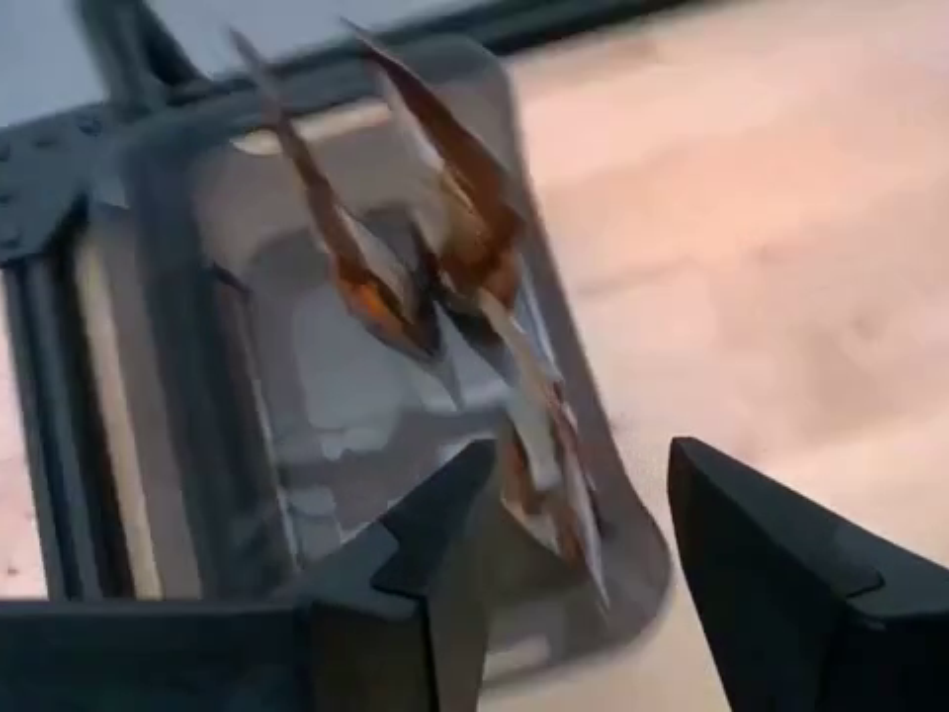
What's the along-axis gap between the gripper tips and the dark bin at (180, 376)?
The dark bin at (180, 376): 13.8 centimeters.
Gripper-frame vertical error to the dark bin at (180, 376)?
Shift 3.6 centimeters down.
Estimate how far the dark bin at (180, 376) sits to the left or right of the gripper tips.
14.4 centimeters to the left, more or less.
